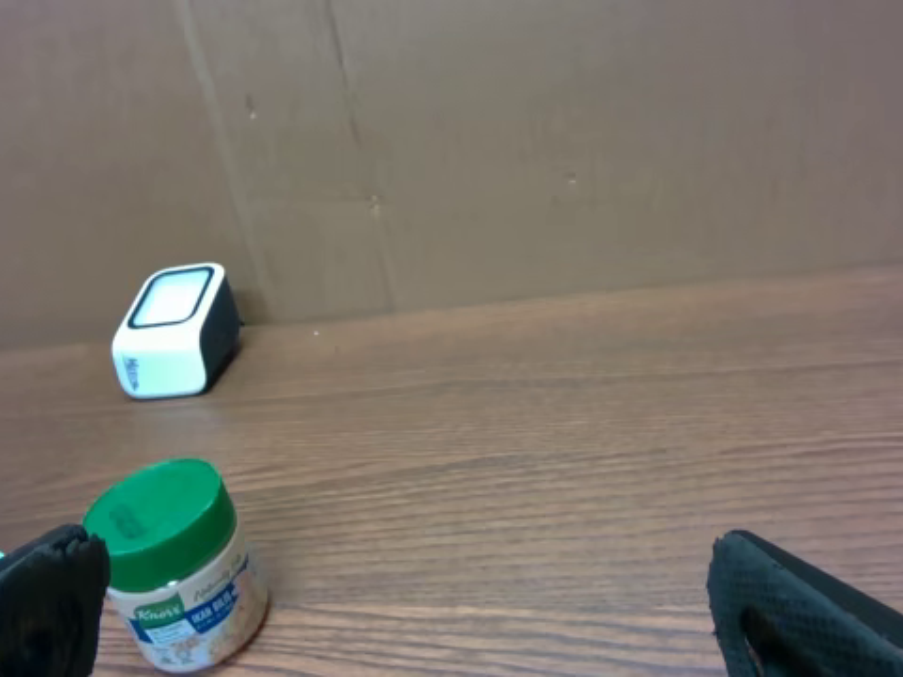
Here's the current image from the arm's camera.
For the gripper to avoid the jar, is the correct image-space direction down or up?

Up

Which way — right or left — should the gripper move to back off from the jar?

Right

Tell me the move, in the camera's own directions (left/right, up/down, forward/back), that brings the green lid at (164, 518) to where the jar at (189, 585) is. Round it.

Right by 1 in, down by 1 in, back by 0 in

